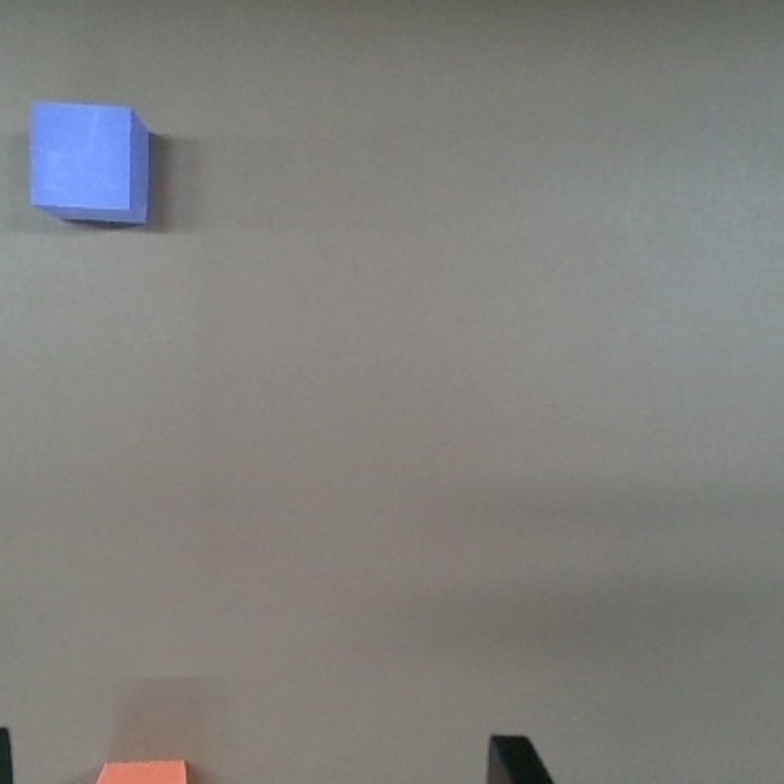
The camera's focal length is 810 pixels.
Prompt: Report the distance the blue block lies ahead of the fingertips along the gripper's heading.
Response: Roughly 0.342 m.

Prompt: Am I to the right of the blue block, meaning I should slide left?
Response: Yes.

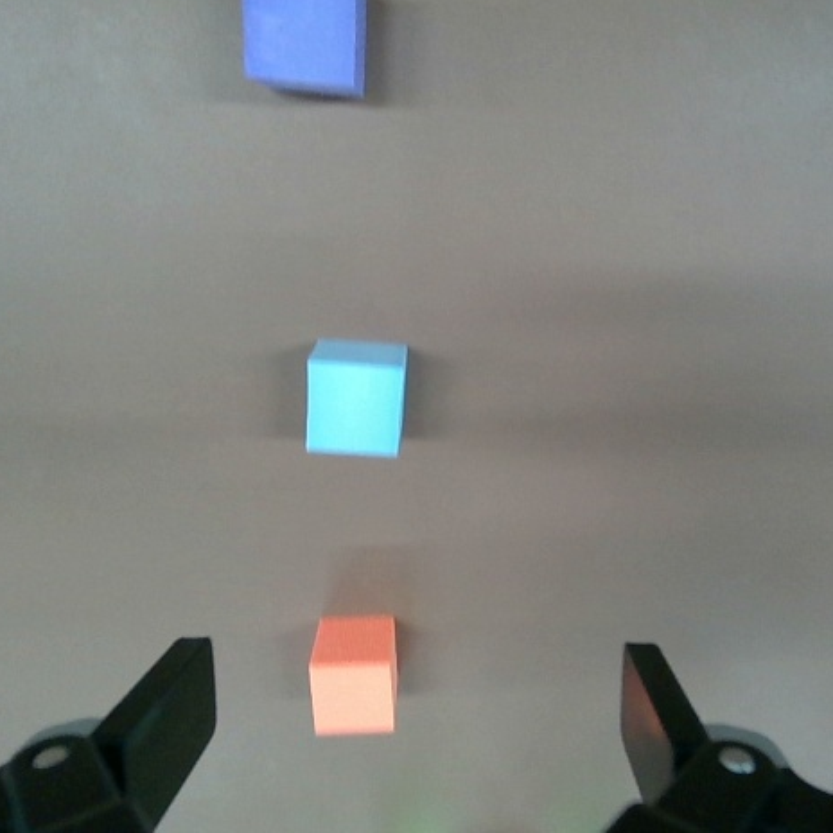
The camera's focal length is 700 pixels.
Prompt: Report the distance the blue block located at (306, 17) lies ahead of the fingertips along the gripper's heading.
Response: Roughly 0.234 m.

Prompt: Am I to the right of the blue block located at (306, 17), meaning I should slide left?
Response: Yes.

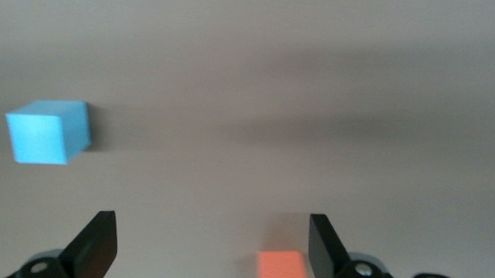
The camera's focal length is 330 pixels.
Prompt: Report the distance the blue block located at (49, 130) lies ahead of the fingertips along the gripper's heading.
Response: Roughly 0.210 m.

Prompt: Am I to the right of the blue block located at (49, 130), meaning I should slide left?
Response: Yes.

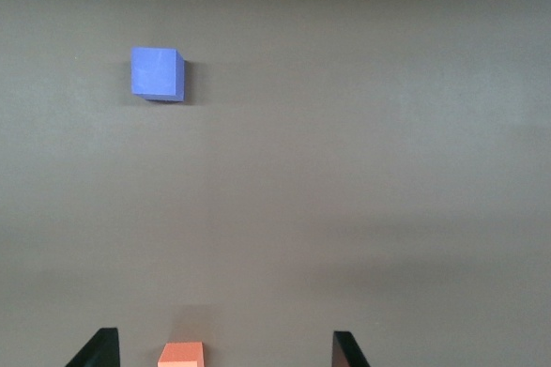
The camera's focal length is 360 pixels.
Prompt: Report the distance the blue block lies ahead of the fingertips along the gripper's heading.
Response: Roughly 0.342 m.

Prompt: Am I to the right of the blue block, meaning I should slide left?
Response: Yes.

